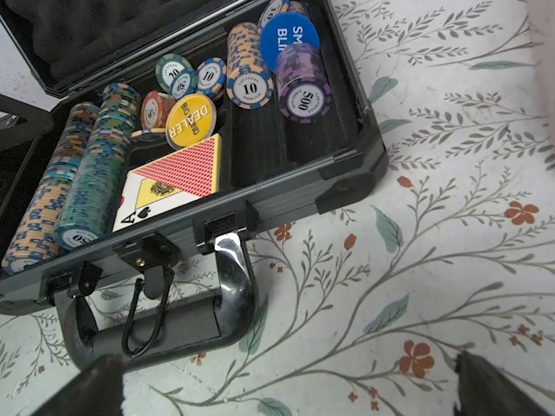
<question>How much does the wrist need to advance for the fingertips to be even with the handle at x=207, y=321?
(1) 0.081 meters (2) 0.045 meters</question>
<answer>(1) 0.081 meters</answer>
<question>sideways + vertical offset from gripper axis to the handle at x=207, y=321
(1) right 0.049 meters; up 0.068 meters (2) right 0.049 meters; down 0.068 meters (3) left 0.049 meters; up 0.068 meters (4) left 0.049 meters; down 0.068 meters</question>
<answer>(4) left 0.049 meters; down 0.068 meters</answer>
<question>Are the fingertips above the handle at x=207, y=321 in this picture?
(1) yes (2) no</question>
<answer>(2) no</answer>
